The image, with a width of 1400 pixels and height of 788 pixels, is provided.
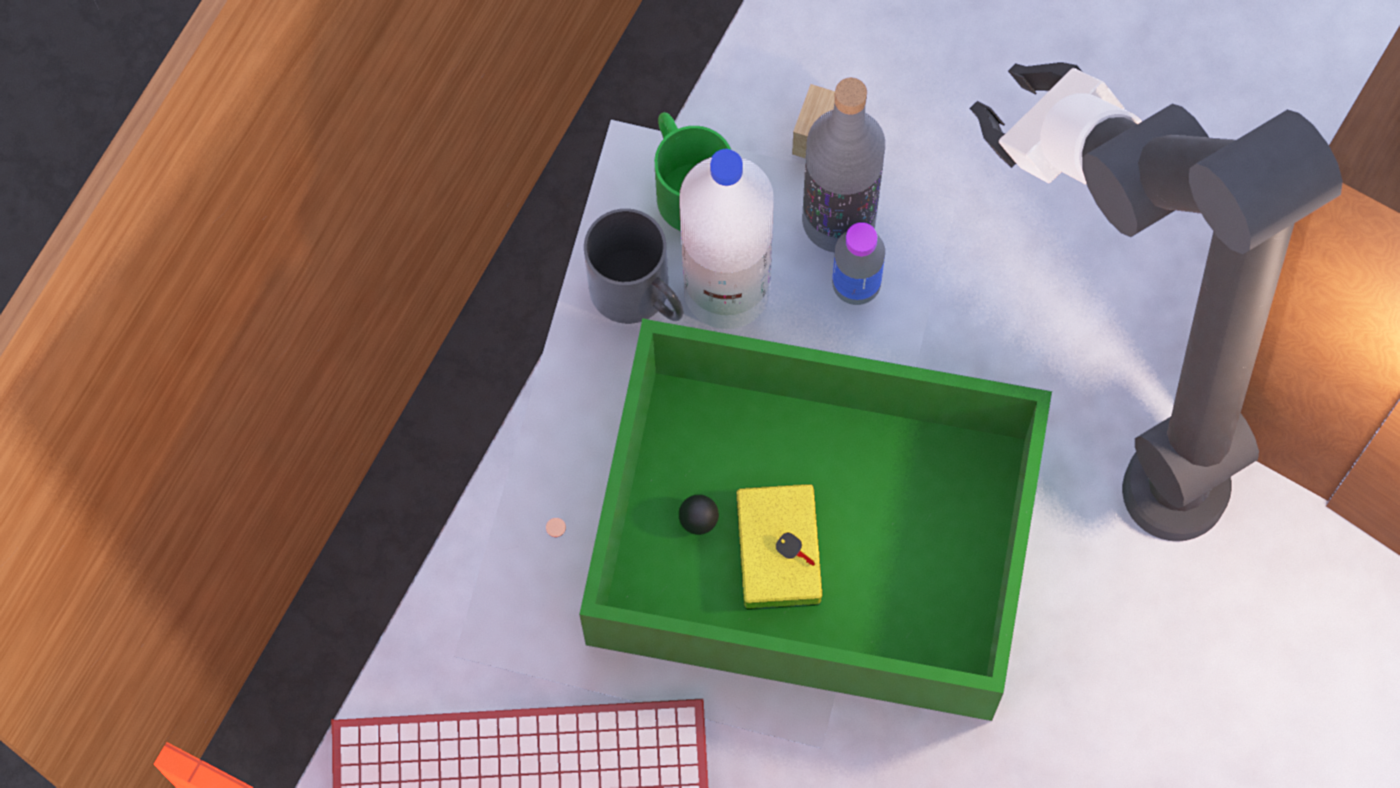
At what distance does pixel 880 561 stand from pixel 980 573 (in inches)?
3.87

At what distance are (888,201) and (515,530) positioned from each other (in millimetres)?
514

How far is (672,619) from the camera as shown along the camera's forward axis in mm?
2572

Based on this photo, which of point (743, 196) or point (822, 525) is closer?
point (743, 196)

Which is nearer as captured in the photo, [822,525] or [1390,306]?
[1390,306]

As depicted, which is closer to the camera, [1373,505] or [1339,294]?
[1339,294]

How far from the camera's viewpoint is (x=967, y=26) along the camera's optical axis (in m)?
2.904

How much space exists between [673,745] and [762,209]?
0.519 meters

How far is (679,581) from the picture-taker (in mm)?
2705

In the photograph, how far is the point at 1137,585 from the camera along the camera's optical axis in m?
2.703

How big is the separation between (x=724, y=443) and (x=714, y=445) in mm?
10

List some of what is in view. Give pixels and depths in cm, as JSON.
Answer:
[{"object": "ball", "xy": [698, 514], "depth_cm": 268.7}, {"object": "sponge", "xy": [761, 554], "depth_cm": 268.1}]

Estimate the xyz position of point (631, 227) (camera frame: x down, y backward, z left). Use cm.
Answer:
(-16.6, -276.1, 6.8)

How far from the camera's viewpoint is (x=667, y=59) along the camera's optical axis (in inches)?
149.23

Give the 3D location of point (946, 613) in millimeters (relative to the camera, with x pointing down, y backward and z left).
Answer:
(214, -2692, -240)

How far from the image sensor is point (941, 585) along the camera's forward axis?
270.1 cm

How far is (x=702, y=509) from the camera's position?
2688 millimetres

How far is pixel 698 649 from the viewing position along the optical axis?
2.615 meters
